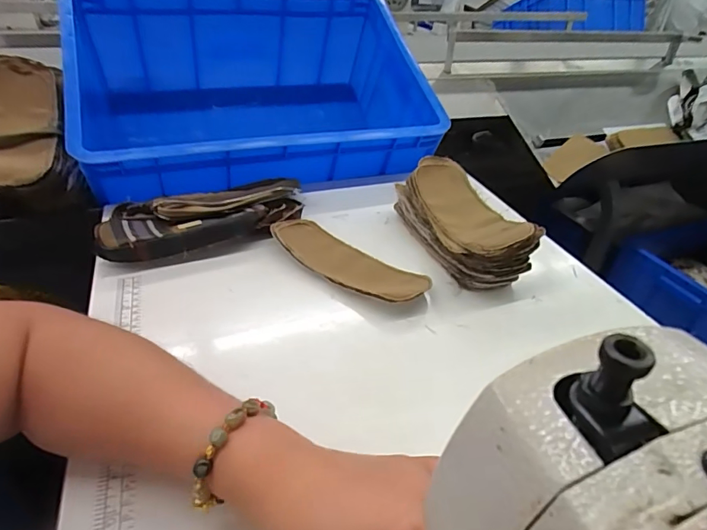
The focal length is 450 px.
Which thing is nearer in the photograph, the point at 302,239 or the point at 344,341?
the point at 344,341

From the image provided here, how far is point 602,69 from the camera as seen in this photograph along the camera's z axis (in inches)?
48.37

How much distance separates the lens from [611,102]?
118.7 cm

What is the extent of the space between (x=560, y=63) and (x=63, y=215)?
46.26 inches

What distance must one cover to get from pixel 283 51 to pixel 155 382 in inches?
29.35

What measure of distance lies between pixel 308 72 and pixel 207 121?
227mm

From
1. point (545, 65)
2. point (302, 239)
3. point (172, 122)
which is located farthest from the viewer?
point (545, 65)

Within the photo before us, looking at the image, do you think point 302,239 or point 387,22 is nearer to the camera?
point 302,239

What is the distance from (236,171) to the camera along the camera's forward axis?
24.83 inches

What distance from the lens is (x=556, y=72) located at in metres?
1.167

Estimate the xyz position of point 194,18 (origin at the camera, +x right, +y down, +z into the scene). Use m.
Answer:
(-0.267, -0.414, 0.759)

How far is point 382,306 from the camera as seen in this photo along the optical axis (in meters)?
0.452

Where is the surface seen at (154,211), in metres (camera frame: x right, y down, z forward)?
(-0.228, -0.062, 0.519)

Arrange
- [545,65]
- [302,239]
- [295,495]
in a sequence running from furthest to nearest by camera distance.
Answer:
[545,65], [302,239], [295,495]

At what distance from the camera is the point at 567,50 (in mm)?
1164

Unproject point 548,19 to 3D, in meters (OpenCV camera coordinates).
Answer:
(0.657, -0.828, 1.527)

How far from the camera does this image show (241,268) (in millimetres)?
501

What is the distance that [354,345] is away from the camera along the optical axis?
44.9 cm

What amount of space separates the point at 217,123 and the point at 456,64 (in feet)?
1.979

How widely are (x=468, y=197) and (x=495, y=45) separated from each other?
2.395 feet

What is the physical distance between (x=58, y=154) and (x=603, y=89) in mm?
1252

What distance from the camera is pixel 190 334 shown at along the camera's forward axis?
454mm
